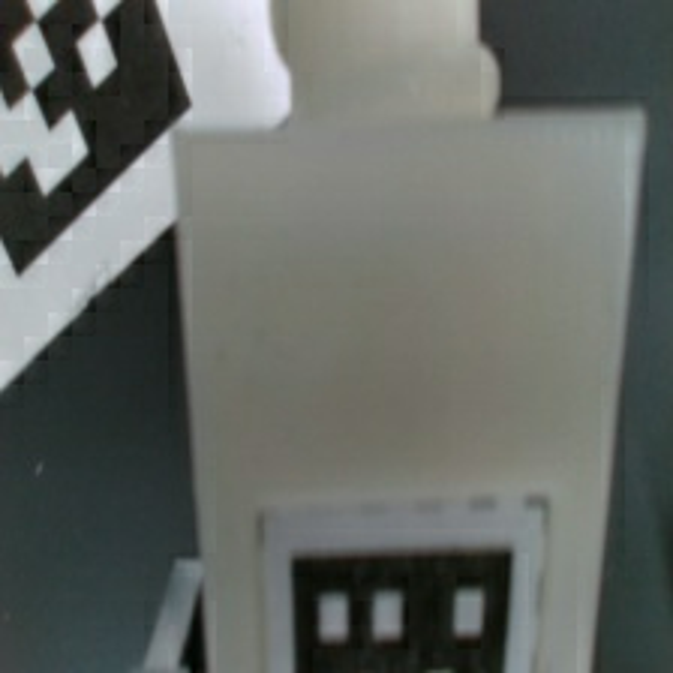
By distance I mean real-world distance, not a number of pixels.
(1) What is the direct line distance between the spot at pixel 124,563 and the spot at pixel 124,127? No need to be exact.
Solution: 68mm
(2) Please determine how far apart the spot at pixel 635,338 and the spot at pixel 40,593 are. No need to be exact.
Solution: 172mm
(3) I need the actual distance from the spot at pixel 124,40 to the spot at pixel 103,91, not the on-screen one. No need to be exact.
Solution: 8mm
